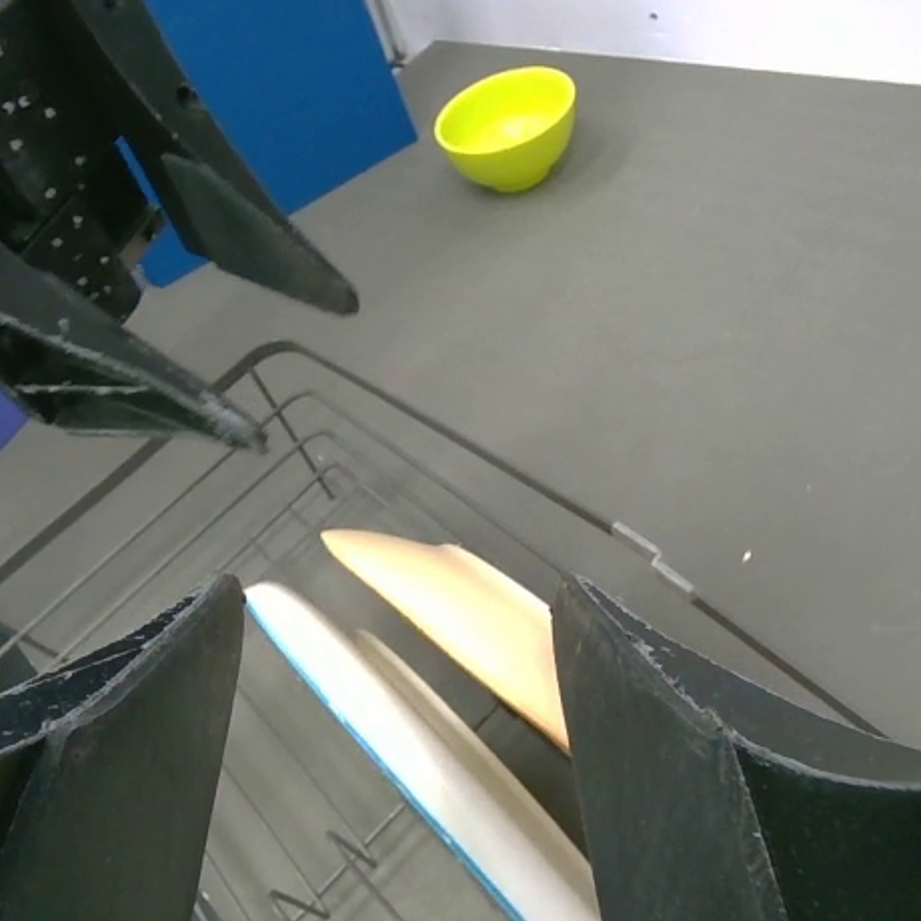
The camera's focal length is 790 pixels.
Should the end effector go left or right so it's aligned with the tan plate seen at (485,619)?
right

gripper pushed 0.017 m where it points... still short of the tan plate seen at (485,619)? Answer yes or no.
yes

